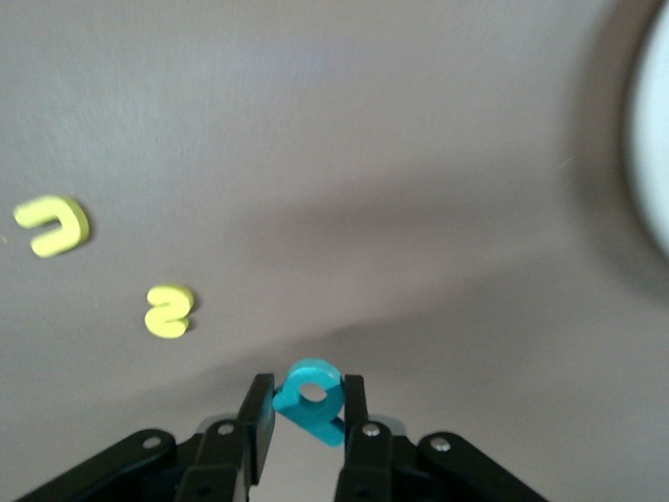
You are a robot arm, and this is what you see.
the depth at pixel (106, 322)? -> 19.5 cm
Which sits further from the lens, pixel (244, 429) or pixel (546, 325)? -> pixel (546, 325)
distance from camera to pixel (395, 195)? -> 19.5 cm
Range to pixel (46, 326)? -> 19.3 cm
How far is pixel (177, 271) from me, looking through this camera? -> 19.3 cm
Camera-to-pixel (366, 386) range? -> 21.4 cm
Determine the distance from pixel (546, 325) to pixel (366, 386). -> 10.2 cm
distance from pixel (46, 326) to pixel (395, 195)? -> 18.0 cm
